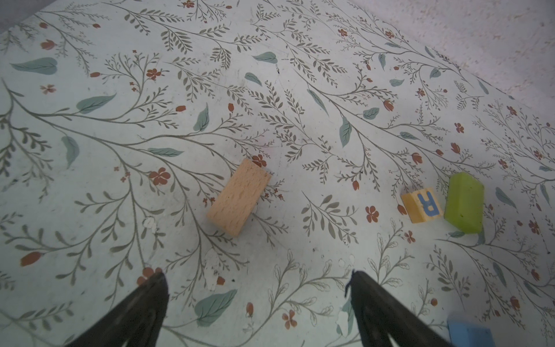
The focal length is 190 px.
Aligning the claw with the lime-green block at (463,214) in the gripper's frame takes 221 millimeters to the right and 45 millimeters down.
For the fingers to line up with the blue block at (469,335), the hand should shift 181 millimeters to the right.
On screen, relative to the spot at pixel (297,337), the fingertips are higher.
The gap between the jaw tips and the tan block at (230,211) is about 72 millimeters.
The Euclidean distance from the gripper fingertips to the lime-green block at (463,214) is 248 millimeters.
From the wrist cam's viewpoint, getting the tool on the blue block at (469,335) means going down.
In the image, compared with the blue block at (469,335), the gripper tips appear higher.
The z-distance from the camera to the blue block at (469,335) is 168 millimeters.
